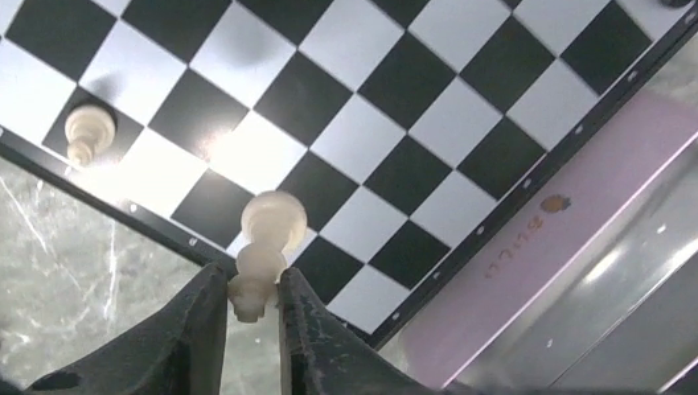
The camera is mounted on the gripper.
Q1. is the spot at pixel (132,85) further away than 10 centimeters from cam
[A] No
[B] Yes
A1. B

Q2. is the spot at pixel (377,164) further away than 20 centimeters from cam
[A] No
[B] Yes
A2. B

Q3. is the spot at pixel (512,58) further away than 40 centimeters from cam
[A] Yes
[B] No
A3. B

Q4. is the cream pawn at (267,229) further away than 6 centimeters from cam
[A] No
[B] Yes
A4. B

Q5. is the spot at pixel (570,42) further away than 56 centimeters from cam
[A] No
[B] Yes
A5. A

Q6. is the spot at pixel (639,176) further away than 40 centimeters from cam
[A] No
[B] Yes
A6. A

